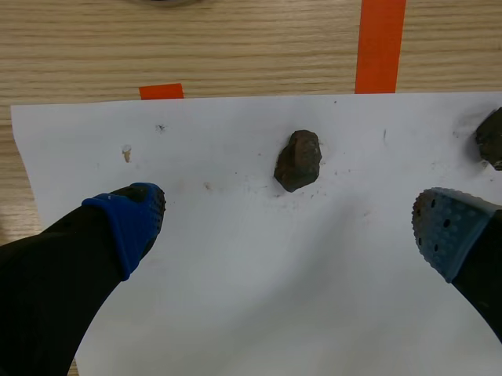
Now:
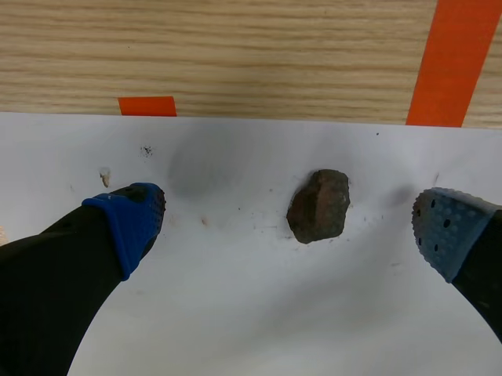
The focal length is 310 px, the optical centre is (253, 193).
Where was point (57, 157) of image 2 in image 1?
[88, 139]
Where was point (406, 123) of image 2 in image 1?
[355, 92]
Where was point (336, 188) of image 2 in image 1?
[309, 141]
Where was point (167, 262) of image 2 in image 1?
[178, 227]
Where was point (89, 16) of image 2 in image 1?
[118, 27]
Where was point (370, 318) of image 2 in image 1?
[353, 268]
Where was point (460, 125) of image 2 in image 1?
[394, 91]
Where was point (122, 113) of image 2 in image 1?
[142, 98]
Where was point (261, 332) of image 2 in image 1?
[262, 292]
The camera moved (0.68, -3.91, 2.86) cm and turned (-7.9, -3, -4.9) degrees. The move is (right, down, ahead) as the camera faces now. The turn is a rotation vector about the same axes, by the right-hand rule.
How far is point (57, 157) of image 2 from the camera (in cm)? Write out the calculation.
Match in image 1: (88, 139)
Lens distortion: small
With the camera's turn undone = (88, 139) rotated by (7.9, 3, 4.9) degrees = (110, 82)
Disparity in y = 82 - 157 = -75 px
Pixels from centre = 82 - 193 = -111 px
Depth = (focal length * move down - pixels from centre * move ahead) / disparity = (310 * (-3.91) - (-111) * 2.86) / (-75) = (-1212.1 - (-317.46)) / (-75) = -894.64 / (-75) = 11.9 cm
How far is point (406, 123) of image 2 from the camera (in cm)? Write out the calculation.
Match in image 1: (355, 92)
Lens distortion: small
With the camera's turn undone = (355, 92) rotated by (7.9, 3, 4.9) degrees = (391, 50)
Disparity in y = 50 - 123 = -73 px
Pixels from centre = 50 - 193 = -143 px
Depth = (focal length * move down - pixels from centre * move ahead) / disparity = (310 * (-3.91) - (-143) * 2.86) / (-73) = (-1212.1 - (-408.98)) / (-73) = -803.12 / (-73) = 11.0 cm
